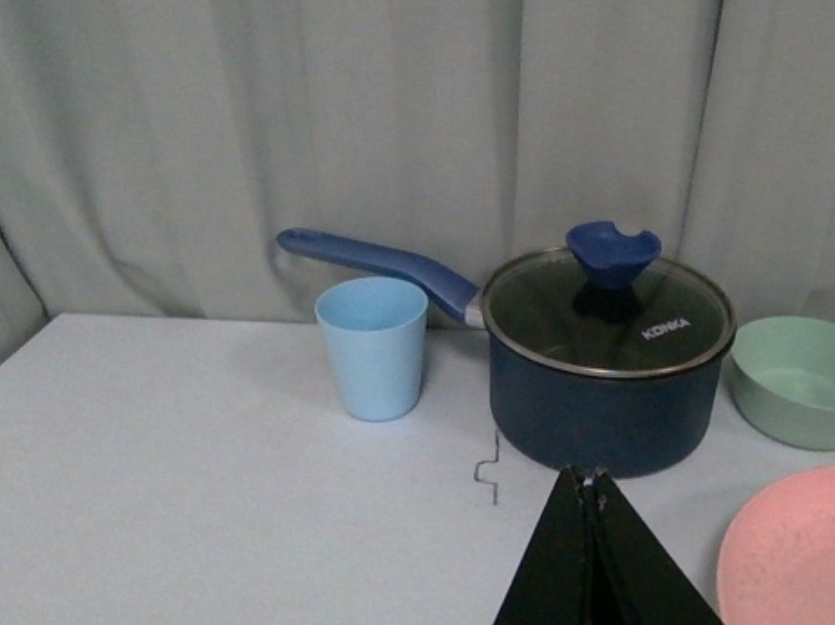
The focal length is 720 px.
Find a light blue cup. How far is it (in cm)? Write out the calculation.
Location: (373, 391)
Endpoints: (371, 277), (371, 419)
Size in the image = 419 − 277 = 142 px
True size ≈ 10.3 cm
Distance = focal length × true size ÷ size in the image = 720 × 10.3 ÷ 142 = 52.2 cm
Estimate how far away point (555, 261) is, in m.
0.532
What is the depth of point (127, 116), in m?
0.518
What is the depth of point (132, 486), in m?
0.464
